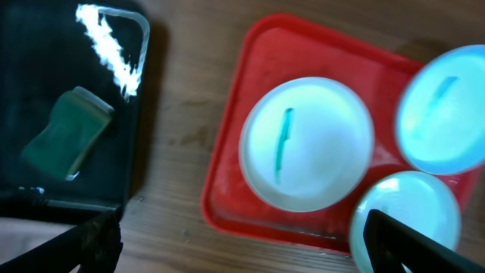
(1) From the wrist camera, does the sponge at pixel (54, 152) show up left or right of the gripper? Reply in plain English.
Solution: Compared with the jaws, the sponge at pixel (54, 152) is off to the left.
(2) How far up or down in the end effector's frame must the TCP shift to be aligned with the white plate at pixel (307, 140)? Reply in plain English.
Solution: The gripper's vertical error to the white plate at pixel (307, 140), expressed in its own frame, is 84 millimetres down.
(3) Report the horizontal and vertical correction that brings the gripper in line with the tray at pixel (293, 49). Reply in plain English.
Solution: In the wrist camera view, aligning the jaws with the tray at pixel (293, 49) takes a move of 67 millimetres right and 33 millimetres up.
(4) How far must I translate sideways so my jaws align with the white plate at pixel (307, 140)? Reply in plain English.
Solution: Seen from the wrist camera, the white plate at pixel (307, 140) is offset from the fingertips by 90 millimetres right.
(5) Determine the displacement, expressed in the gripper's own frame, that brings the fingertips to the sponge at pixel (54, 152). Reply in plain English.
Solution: The fingertips will meet the sponge at pixel (54, 152) after a gripper-frame move of 219 millimetres left, 69 millimetres down and 175 millimetres forward.
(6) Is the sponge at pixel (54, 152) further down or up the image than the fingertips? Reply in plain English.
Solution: In the image, the sponge at pixel (54, 152) appears further up.
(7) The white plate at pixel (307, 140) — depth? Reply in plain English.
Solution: The white plate at pixel (307, 140) has a depth from the camera of 346 millimetres.
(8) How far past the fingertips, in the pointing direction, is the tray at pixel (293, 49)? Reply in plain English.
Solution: Looking down the gripper's axis, the fingertips are behind the tray at pixel (293, 49) by 270 millimetres.
